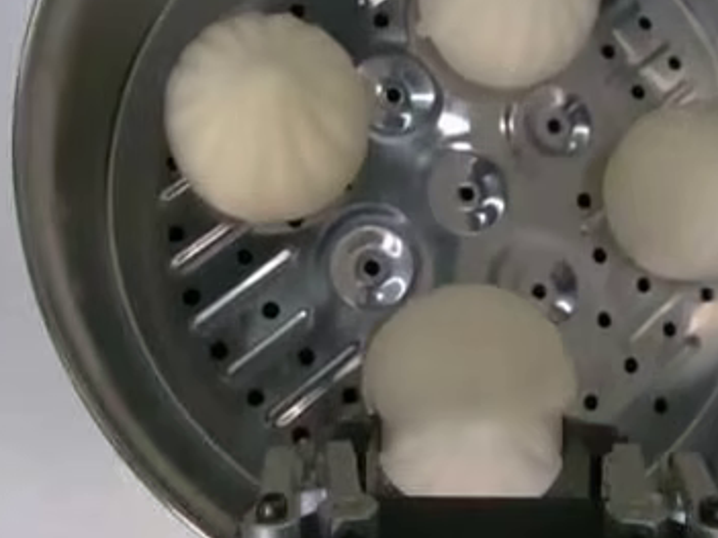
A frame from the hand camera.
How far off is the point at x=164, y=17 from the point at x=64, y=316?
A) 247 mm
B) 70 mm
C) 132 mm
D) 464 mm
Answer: C
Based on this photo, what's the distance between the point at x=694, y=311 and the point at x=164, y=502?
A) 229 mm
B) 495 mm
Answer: A
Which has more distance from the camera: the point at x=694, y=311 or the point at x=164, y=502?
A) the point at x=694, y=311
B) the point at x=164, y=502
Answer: A
